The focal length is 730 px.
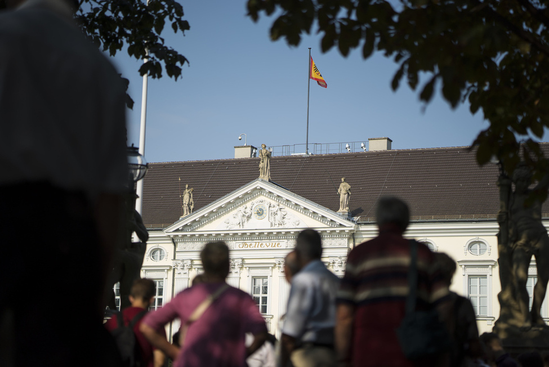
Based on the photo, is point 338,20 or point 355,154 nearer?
point 338,20

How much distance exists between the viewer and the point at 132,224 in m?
11.0

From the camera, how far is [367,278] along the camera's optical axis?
439 centimetres

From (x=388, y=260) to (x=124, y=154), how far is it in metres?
3.10

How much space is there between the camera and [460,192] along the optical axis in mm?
42219

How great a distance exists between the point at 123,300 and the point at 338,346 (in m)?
6.83

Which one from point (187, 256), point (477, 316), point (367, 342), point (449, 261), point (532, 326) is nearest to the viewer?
point (367, 342)

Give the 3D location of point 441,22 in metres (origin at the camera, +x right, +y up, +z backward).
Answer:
(0.95, 0.91, -4.16)

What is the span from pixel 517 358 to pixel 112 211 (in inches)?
327

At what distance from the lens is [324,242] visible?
135 feet

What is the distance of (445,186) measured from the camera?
43.2 meters

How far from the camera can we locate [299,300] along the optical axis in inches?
203

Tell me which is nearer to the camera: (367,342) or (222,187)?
(367,342)

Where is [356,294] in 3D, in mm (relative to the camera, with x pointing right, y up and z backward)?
(495, -674, -4453)

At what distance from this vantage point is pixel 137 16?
10852 millimetres

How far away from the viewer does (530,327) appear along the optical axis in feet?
31.7

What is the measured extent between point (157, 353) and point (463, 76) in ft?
9.83

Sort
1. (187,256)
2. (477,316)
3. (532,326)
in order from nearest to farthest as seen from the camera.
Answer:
1. (532,326)
2. (477,316)
3. (187,256)

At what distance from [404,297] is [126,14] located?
7801mm

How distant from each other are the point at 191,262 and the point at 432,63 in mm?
40398

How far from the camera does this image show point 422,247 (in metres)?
4.40

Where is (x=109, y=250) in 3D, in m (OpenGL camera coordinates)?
(-0.31, -0.13, -1.38)

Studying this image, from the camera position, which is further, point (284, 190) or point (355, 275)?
point (284, 190)
